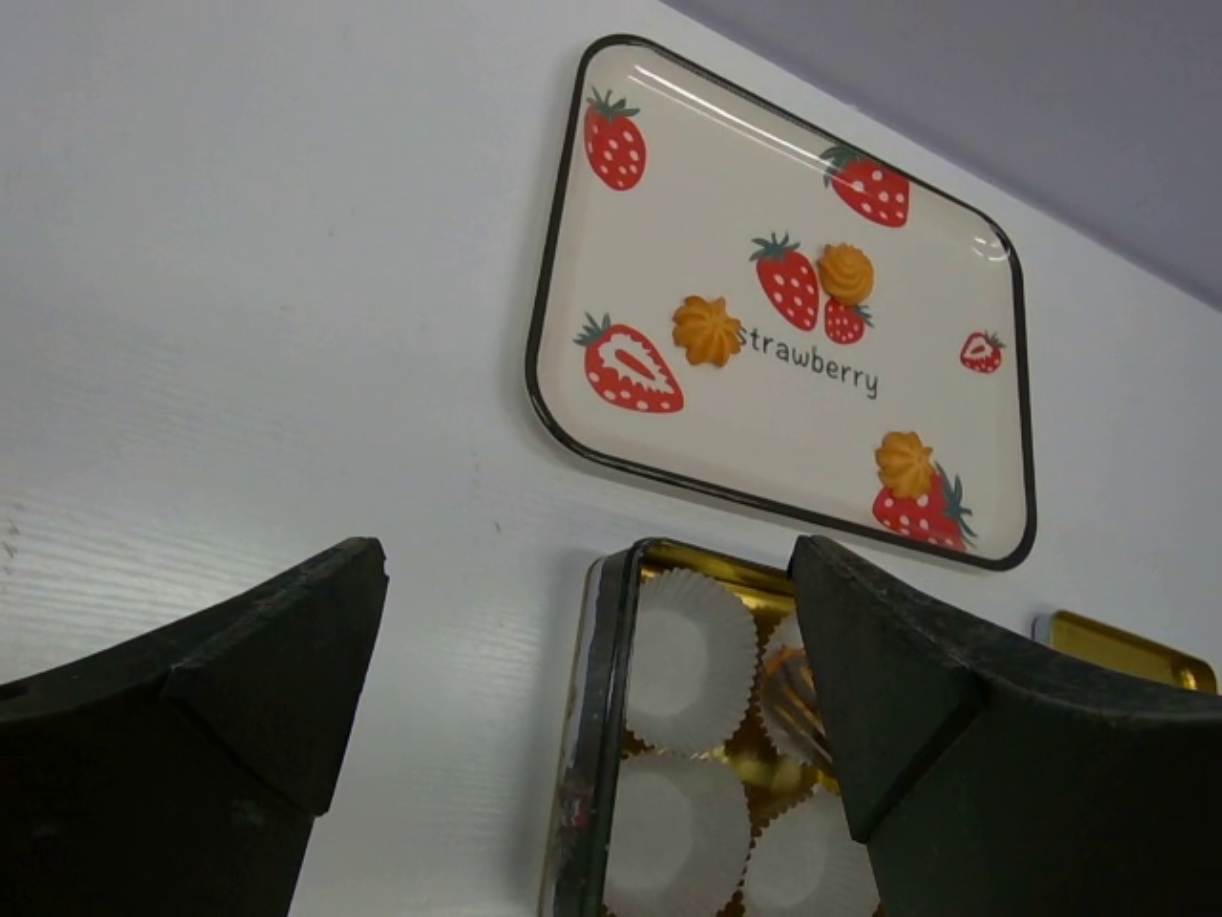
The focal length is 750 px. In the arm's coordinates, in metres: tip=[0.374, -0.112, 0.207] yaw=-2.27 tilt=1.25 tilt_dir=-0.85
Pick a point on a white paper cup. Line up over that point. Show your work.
White paper cup: pixel (694, 640)
Going straight down, the gripper lands at: (408, 641)
Error right in the picture ≈ 0.135 m
Error up in the picture ≈ 0.005 m
Picture right, in the arm's axes = (cos(yaw), sin(yaw)) = (cos(-2.27), sin(-2.27)) = (-0.644, -0.765)
Picture up, in the arm's axes = (-sin(yaw), cos(yaw)) = (0.765, -0.644)
Move = error right × picture right + error up × picture up = 0.135 × (-0.644, -0.765) + 0.005 × (0.765, -0.644) = (-0.083, -0.106) m
Goal = tip + move = (0.374, -0.112) + (-0.083, -0.106) = (0.291, -0.218) m
Length of the move = √((-0.083)² + (-0.106)²) = 0.135 m
Lined up already (within 0.02 m)? 0.135 ≥ 0.02, so no
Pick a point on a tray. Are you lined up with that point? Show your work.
Tray: pixel (697, 195)
Going straight down, the gripper lands at: (408, 641)
Error right in the picture ≈ 0.141 m
Error up in the picture ≈ 0.261 m
Picture right, in the arm's axes = (cos(yaw), sin(yaw)) = (cos(-2.27), sin(-2.27)) = (-0.644, -0.765)
Picture up, in the arm's axes = (-sin(yaw), cos(yaw)) = (0.765, -0.644)
Move = error right × picture right + error up × picture up = 0.141 × (-0.644, -0.765) + 0.261 × (0.765, -0.644) = (0.109, -0.276) m
Goal = tip + move = (0.374, -0.112) + (0.109, -0.276) = (0.483, -0.388) m
Length of the move = √(0.109² + (-0.276)²) = 0.297 m
Lined up (within 0.02 m)? 0.297 ≥ 0.02, so no
